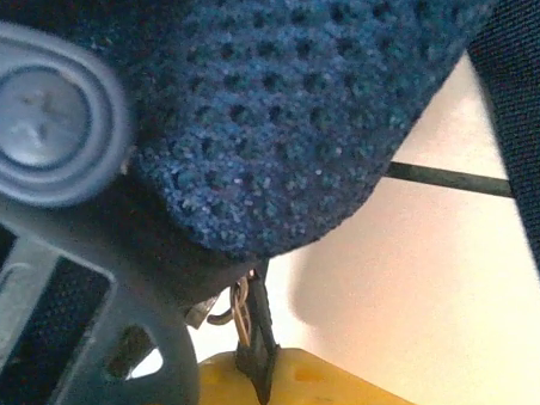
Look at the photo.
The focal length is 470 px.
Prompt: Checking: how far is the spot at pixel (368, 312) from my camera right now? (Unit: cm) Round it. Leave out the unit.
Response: 12

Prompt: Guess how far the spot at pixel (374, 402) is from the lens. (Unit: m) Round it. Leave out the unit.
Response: 0.07

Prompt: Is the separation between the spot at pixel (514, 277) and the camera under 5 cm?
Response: No

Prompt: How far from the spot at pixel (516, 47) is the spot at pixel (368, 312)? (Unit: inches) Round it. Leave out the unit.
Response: 3

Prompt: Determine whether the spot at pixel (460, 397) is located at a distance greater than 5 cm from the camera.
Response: Yes

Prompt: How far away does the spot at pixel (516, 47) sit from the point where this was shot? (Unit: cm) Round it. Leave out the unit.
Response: 11

